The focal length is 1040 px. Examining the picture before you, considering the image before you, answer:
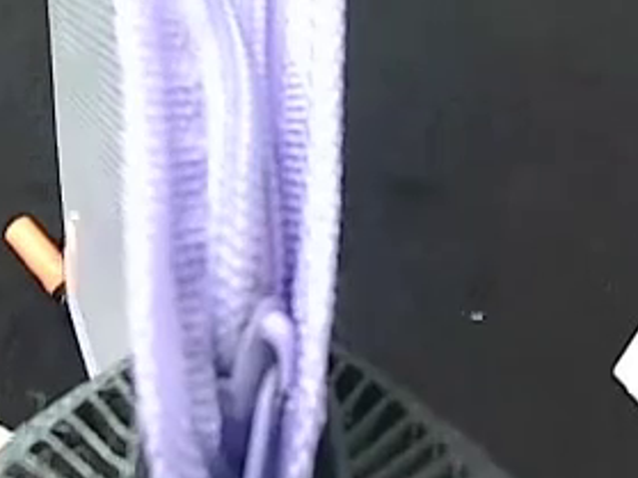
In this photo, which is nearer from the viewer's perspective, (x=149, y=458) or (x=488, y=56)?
(x=149, y=458)

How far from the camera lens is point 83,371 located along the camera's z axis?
31.1 centimetres

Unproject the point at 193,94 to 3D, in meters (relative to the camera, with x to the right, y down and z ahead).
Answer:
(-0.013, -0.015, 0.104)

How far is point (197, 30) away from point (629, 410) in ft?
0.84

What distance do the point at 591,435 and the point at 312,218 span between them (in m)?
0.24

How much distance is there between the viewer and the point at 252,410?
112 millimetres

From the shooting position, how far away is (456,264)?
0.33m

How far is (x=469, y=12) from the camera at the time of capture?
362 mm

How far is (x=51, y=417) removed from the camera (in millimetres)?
112

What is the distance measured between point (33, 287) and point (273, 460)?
222mm

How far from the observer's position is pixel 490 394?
322mm

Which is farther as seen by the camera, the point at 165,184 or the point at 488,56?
the point at 488,56

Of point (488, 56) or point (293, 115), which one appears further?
point (488, 56)

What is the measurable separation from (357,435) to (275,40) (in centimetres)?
4.3

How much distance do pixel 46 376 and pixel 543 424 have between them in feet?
0.49

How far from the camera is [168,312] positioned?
102mm

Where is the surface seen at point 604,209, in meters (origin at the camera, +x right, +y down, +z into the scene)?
(0.095, -0.010, 0.345)

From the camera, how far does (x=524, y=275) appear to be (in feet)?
1.10

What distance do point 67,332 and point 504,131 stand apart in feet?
0.52

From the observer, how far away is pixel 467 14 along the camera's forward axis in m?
0.36

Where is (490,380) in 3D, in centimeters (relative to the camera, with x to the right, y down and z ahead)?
(5.3, 4.4, 32.3)
